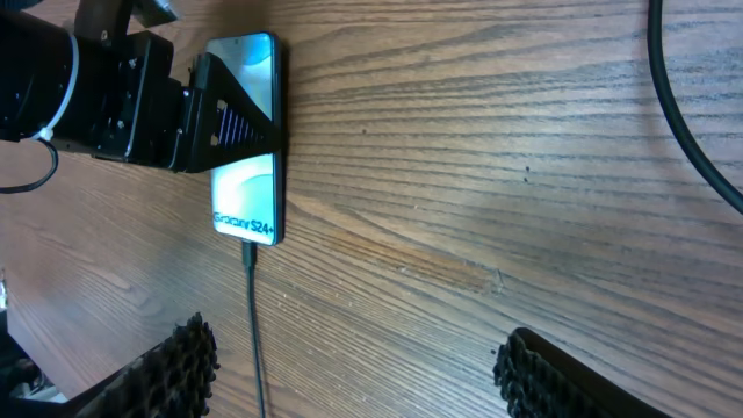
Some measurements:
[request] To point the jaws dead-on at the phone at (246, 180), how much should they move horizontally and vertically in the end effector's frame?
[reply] The in-plane displacement from the gripper axis to the phone at (246, 180) amounts to 9.6 cm to the left and 3.2 cm down.
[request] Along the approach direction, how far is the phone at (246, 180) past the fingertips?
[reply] Roughly 20.4 cm.
